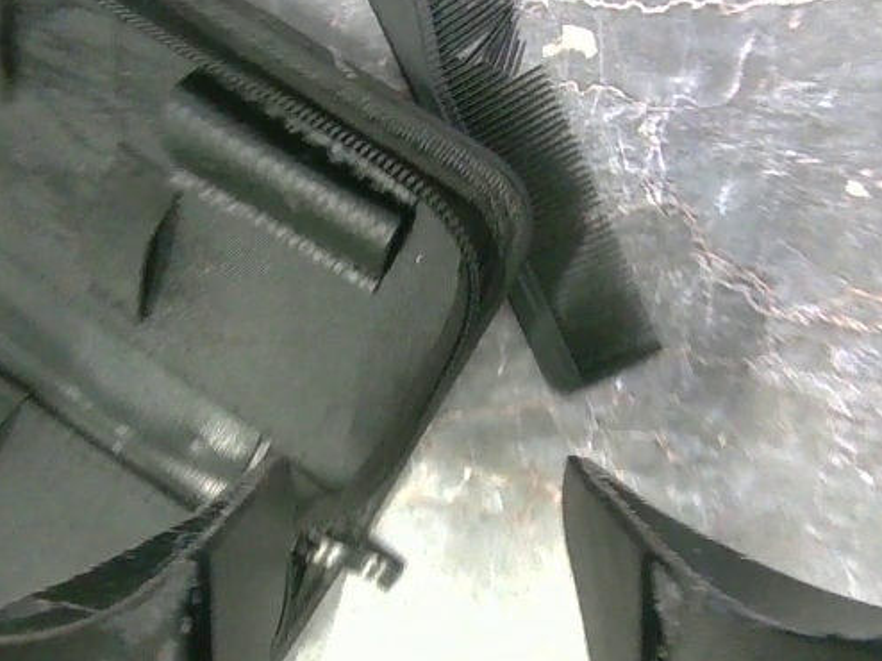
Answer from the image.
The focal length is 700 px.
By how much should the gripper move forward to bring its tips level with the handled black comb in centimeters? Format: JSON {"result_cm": 7.9}
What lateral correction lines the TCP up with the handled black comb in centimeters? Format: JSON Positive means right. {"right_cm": 0.4}
